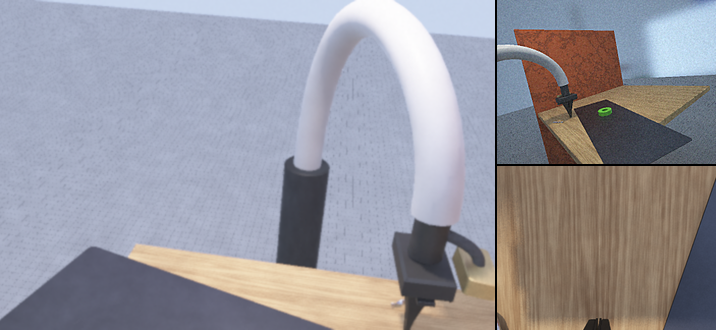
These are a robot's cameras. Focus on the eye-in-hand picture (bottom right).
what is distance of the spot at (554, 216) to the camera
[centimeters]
10.6cm.

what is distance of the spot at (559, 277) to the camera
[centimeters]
11.1cm.

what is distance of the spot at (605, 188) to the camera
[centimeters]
10.2cm.

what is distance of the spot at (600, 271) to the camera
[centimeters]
11.0cm.

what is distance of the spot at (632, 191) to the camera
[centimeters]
10.2cm.

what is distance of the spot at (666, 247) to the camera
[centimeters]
10.6cm.

